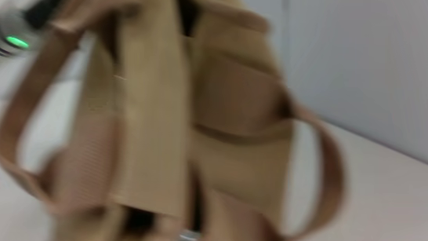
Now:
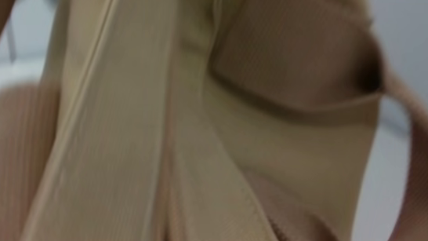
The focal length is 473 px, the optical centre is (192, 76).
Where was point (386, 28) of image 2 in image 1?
[299, 48]
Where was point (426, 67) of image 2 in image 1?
[332, 76]
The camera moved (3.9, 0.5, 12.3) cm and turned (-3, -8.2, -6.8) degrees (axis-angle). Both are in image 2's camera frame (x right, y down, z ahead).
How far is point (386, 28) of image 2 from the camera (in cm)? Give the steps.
Match in image 1: (299, 48)
Lens distortion: small
Corrected for the turn = (299, 48) rotated by (3, 8.2, 6.8) degrees = (378, 39)
Shift in y = 39 - 28 = 11 px
Pixels from centre = 39 - 76 = -37 px
Depth = (focal length × move down - pixels from centre × move ahead) / shift = (473 × 0.5 - (-37) × 12.3) / 11 = (236.5 - (-455.1)) / 11 = 691.6 / 11 = 62.9 cm
